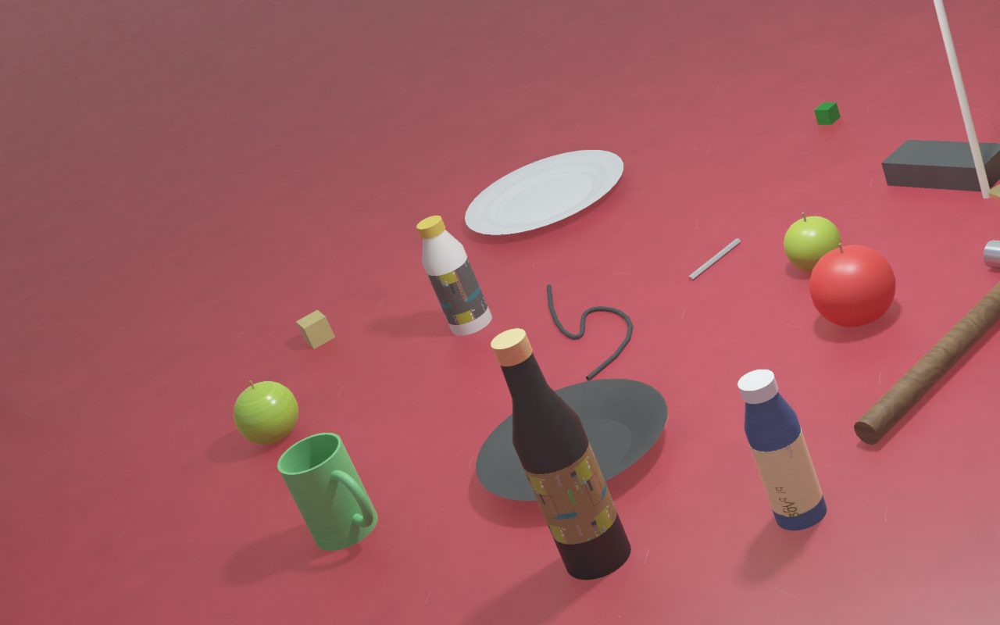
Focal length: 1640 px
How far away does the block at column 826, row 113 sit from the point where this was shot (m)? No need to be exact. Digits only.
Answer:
2.0
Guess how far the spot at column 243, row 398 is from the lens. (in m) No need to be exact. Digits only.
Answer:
1.8
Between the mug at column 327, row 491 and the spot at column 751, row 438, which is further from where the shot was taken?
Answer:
mug at column 327, row 491
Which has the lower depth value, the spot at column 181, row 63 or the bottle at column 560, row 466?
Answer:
bottle at column 560, row 466
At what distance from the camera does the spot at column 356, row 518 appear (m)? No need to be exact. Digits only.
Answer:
1.6
